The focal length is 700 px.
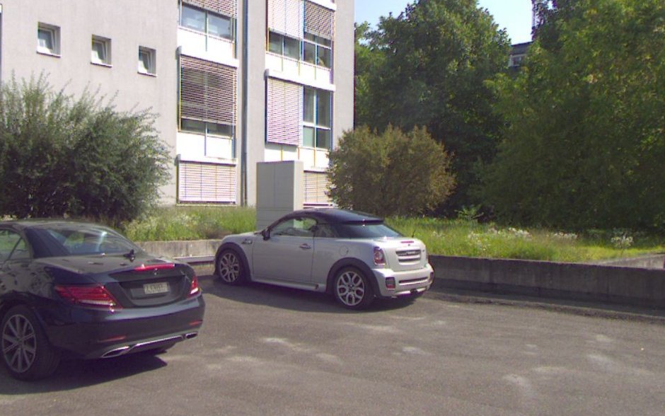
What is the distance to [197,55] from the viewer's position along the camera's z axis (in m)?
21.1

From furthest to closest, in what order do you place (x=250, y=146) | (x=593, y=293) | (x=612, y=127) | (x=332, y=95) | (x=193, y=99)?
(x=332, y=95) > (x=250, y=146) > (x=193, y=99) > (x=612, y=127) > (x=593, y=293)

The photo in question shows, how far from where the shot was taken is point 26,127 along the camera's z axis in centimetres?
1143

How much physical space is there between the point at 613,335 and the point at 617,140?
10.9 m

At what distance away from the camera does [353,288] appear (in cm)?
1033

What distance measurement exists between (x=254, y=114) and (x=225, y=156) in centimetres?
219

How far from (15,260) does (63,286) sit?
65cm

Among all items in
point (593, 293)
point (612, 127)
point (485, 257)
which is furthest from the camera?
point (612, 127)

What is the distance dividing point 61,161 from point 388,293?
5.86 meters

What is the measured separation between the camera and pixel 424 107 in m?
35.4

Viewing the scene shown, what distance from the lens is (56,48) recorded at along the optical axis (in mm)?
16922

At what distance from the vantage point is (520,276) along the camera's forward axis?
11.6 m

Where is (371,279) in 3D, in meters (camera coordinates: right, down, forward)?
(0.51, 0.97, 10.13)

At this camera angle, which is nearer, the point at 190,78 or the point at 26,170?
the point at 26,170

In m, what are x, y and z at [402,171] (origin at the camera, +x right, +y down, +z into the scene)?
(2.10, -1.10, 22.78)

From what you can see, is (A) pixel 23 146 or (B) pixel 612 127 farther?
(B) pixel 612 127

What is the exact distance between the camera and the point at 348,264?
34.3 ft

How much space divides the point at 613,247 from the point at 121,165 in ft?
30.6

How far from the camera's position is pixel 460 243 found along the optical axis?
12777mm

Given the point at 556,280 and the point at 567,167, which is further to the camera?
the point at 567,167

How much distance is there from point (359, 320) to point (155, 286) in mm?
3752

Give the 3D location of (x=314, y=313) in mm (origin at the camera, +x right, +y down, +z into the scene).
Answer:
(-271, 1362, 9597)

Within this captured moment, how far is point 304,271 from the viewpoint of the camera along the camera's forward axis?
1089 centimetres
